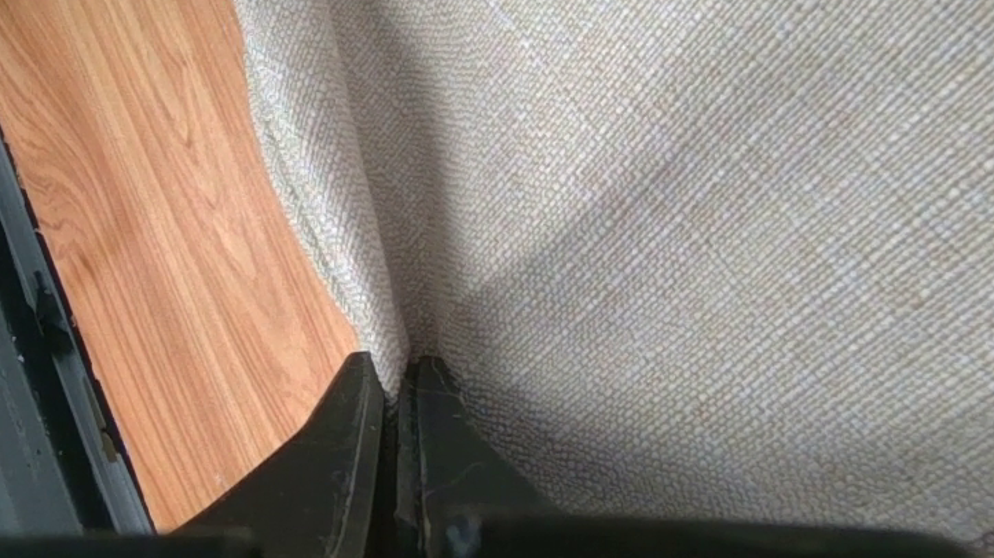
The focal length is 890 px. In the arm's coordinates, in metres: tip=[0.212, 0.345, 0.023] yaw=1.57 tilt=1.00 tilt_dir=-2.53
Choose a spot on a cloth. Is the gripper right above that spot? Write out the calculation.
Cloth: pixel (765, 72)
Going straight down, the gripper lands at: (418, 366)
Offset right in the picture ≈ 0.059 m
Offset up in the picture ≈ 0.046 m
Picture right, in the arm's axes = (cos(yaw), sin(yaw)) = (cos(1.57), sin(1.57)) = (0.001, 1.000)
Picture up, in the arm's axes = (-sin(yaw), cos(yaw)) = (-1.000, 0.001)
Move = offset right × picture right + offset up × picture up = 0.059 × (0.001, 1.000) + 0.046 × (-1.000, 0.001) = (-0.046, 0.059) m
New position = tip + move = (0.212, 0.345) + (-0.046, 0.059) = (0.166, 0.404) m
Distance to move = √((-0.046)² + 0.059²) = 0.075 m
Lined up (within 0.02 m)? 0.075 ≥ 0.02, so no
